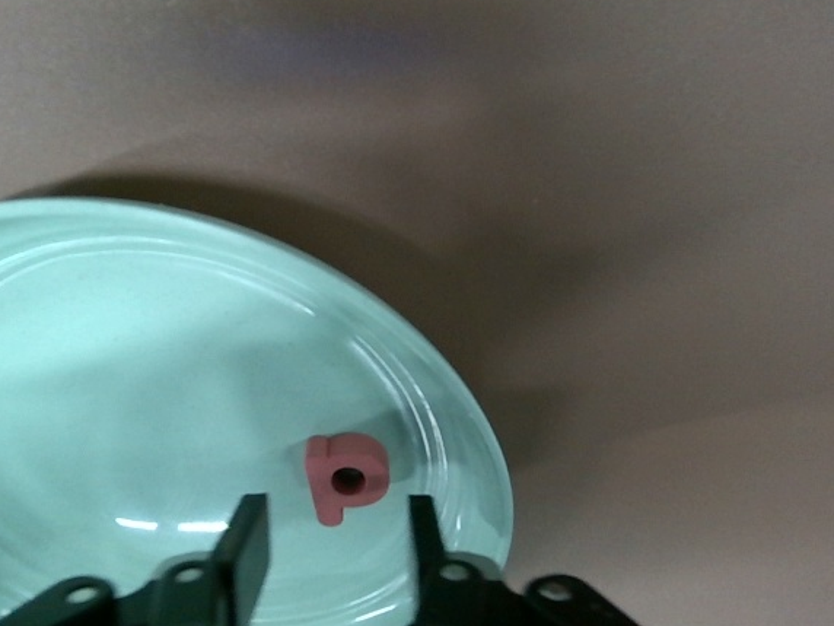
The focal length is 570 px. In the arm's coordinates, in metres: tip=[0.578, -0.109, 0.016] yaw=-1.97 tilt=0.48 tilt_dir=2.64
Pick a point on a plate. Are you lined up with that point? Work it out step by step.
Plate: pixel (123, 366)
Going straight down, the gripper lands at: (338, 503)
Offset right in the image ≈ -0.059 m
Offset up in the image ≈ 0.045 m
Image right, in the arm's axes = (cos(yaw), sin(yaw)) = (cos(-1.97), sin(-1.97)) = (-0.389, -0.921)
Image up, in the arm's axes = (-sin(yaw), cos(yaw)) = (0.921, -0.389)
Move = offset right · image right + offset up · image up = -0.059 · (-0.389, -0.921) + 0.045 · (0.921, -0.389) = (0.064, 0.037) m
Goal = tip + move = (0.578, -0.109) + (0.064, 0.037) = (0.642, -0.072) m
Length of the move = √(0.064² + 0.037²) = 0.074 m
Lined up (within 0.02 m)? 0.074 ≥ 0.02, so no
